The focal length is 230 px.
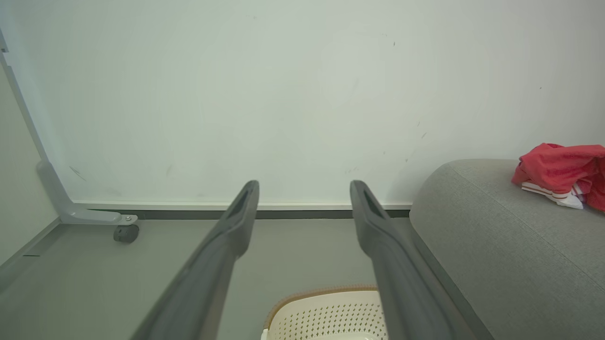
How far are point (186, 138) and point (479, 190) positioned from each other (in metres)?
0.77

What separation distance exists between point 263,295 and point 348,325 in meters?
0.22

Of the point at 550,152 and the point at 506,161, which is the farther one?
the point at 506,161

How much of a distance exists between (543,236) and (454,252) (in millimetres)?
182

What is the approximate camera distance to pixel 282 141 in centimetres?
68.5

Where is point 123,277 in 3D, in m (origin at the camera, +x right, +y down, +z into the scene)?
(-0.475, 0.257, 0.582)

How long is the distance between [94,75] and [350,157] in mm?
719

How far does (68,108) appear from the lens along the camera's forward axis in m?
0.56

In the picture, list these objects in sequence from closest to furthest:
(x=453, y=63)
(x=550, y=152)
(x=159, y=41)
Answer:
(x=550, y=152)
(x=159, y=41)
(x=453, y=63)

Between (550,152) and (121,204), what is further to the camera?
(121,204)

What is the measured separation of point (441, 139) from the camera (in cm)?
75.1

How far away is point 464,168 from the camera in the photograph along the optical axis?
1.960 ft

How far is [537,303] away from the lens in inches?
14.77

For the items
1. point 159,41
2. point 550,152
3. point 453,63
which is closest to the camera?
point 550,152

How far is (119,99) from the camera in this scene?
567mm

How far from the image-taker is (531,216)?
1.431ft

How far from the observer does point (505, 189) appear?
0.50m

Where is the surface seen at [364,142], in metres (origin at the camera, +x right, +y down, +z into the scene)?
(0.190, -0.118, 0.722)

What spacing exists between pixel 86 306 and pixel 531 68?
4.508 feet

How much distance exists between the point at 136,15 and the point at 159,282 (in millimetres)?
643

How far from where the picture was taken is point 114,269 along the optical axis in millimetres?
596

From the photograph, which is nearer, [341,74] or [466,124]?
[341,74]

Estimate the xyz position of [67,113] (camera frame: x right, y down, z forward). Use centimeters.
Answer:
(-61.7, -17.4, 56.4)
